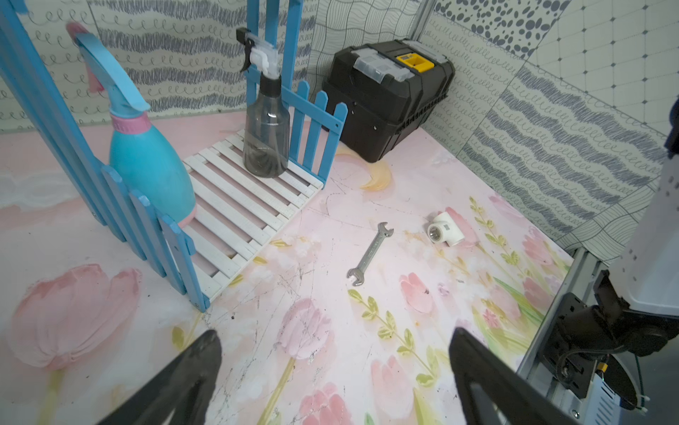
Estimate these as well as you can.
Input: What distance is pixel (339, 190) from the camera at (cm)? Return JSON.
Output: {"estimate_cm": 50.6}
Input: For my depth test, please say which of pixel (541, 135) and pixel (204, 219) is the farther object. Return JSON.
Output: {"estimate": "pixel (541, 135)"}
Input: I want the depth gap: how far behind pixel (545, 386) is pixel (611, 154) (cm)? Return JSON.
Output: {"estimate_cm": 17.6}
Input: Quick one: depth of pixel (580, 395) (cm)? Return JSON.
Output: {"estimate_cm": 35.9}
